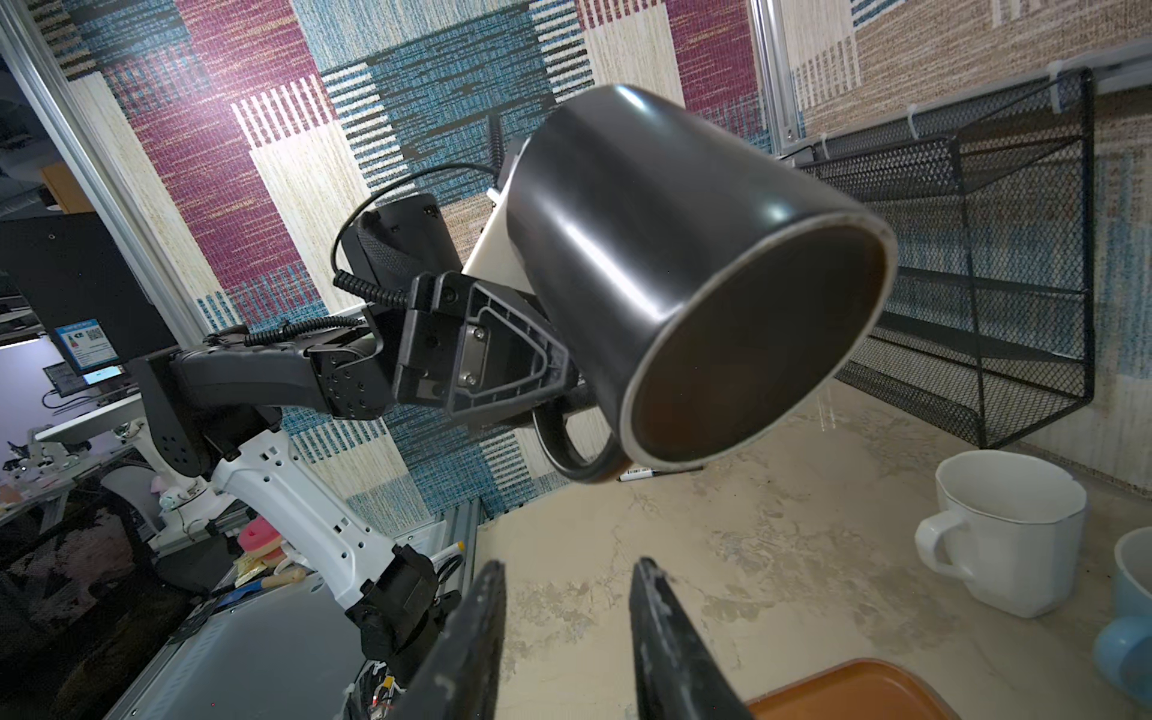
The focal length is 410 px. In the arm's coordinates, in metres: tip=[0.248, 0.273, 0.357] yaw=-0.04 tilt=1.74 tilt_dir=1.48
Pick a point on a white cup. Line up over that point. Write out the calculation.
White cup: at (1002, 528)
Where the gripper would land: below the picture
Error right in the picture ≈ 0.281 m
Error up in the picture ≈ 0.186 m
Picture right, in the arm's axes = (cos(yaw), sin(yaw)) = (cos(-0.04), sin(-0.04)) = (0.999, -0.040)
Picture up, in the arm's axes = (-sin(yaw), cos(yaw)) = (0.040, 0.999)
Move = error right * picture right + error up * picture up = 0.281 * (0.999, -0.040) + 0.186 * (0.040, 0.999) = (0.288, 0.175) m
New position = tip + move = (0.248, 0.273) + (0.288, 0.175) = (0.536, 0.448) m
Length of the move = sqrt(0.288^2 + 0.175^2) = 0.337 m
Already lined up (within 0.02 m)? 0.337 >= 0.02, so no
